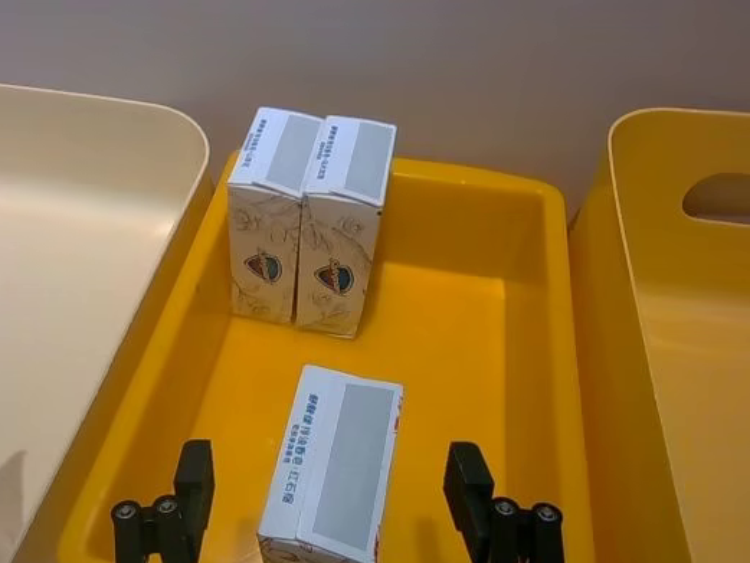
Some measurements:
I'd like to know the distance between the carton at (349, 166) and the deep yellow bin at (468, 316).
5.1in
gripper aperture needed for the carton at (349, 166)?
1.4in
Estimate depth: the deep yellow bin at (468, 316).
13.2in
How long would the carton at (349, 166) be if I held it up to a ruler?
4.3in
